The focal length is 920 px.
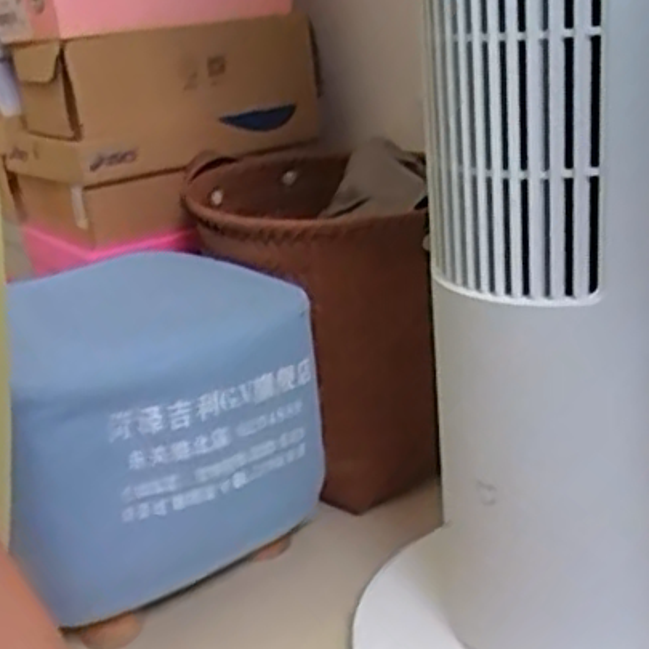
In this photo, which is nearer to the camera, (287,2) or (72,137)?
(72,137)

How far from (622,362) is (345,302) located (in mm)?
259

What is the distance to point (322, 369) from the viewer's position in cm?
77.5

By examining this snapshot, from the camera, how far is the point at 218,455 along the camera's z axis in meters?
0.691

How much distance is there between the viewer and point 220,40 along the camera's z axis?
103.2cm

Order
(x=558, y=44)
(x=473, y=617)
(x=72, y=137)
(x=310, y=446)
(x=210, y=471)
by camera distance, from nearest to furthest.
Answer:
(x=558, y=44) → (x=473, y=617) → (x=210, y=471) → (x=310, y=446) → (x=72, y=137)

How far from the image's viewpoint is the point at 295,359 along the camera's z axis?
2.382 ft

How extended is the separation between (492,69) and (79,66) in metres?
0.602

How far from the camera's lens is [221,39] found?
103.5cm

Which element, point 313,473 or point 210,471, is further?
point 313,473

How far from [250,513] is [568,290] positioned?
1.099ft

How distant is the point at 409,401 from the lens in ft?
2.392

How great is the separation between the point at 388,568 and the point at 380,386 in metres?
0.139

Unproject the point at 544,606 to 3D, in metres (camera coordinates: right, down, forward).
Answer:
(0.143, 0.183, 0.599)

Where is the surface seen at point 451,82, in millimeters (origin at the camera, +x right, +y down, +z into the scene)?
(68, -130, 490)

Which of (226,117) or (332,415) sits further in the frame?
(226,117)

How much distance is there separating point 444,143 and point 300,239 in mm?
278

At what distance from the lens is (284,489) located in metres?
0.740

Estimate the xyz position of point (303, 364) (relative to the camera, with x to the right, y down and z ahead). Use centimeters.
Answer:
(-1.6, 3.1, 73.3)

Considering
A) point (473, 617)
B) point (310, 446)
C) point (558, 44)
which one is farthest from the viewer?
point (310, 446)

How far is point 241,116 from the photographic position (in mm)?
1046

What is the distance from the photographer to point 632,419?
565mm

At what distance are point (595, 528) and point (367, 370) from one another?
0.744ft
